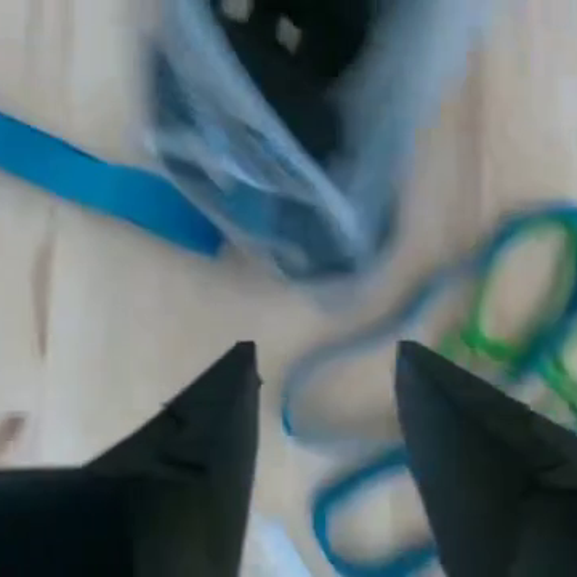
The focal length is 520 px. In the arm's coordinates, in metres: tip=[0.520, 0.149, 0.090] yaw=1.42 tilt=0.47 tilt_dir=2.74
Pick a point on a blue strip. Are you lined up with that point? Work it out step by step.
Blue strip: pixel (121, 191)
Where the gripper would land: (282, 357)
Error right in the image ≈ -0.061 m
Error up in the image ≈ 0.061 m
Image right, in the arm's axes = (cos(yaw), sin(yaw)) = (cos(1.42), sin(1.42)) = (0.150, 0.989)
Image up, in the arm's axes = (-sin(yaw), cos(yaw)) = (-0.989, 0.150)
Move = error right * image right + error up * image up = -0.061 * (0.150, 0.989) + 0.061 * (-0.989, 0.150) = (-0.069, -0.051) m
Goal = tip + move = (0.520, 0.149) + (-0.069, -0.051) = (0.451, 0.098) m
Distance to move = sqrt((-0.069)^2 + (-0.051)^2) = 0.086 m
Lined up (within 0.02 m)? 0.086 >= 0.02, so no
